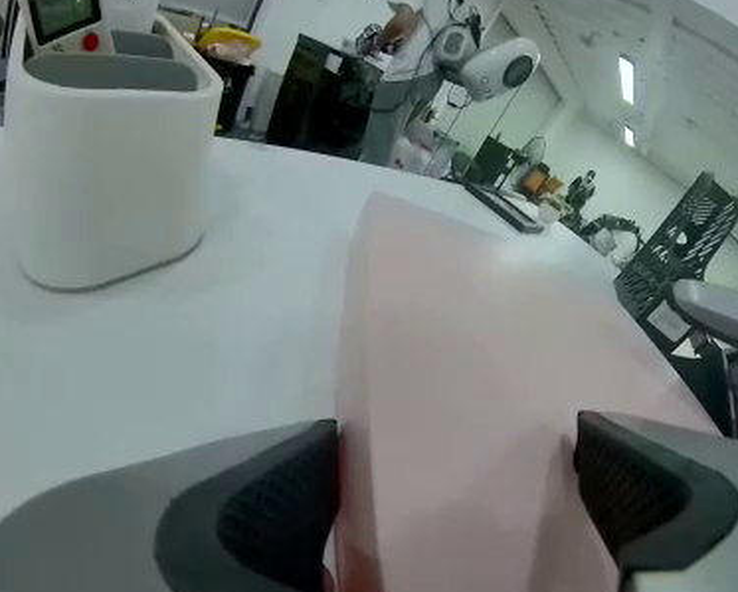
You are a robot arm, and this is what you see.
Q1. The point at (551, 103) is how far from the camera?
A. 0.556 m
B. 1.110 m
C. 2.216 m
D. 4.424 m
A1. D.

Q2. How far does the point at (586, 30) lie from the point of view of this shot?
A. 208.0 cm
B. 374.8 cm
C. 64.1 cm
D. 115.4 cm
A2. A.

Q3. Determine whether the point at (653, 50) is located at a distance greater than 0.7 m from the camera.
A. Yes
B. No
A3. A.

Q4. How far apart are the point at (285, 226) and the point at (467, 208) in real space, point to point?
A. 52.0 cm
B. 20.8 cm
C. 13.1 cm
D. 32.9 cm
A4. D.

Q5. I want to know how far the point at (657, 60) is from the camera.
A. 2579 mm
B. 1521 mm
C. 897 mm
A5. B.

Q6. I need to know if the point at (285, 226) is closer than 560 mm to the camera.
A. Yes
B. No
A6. A.

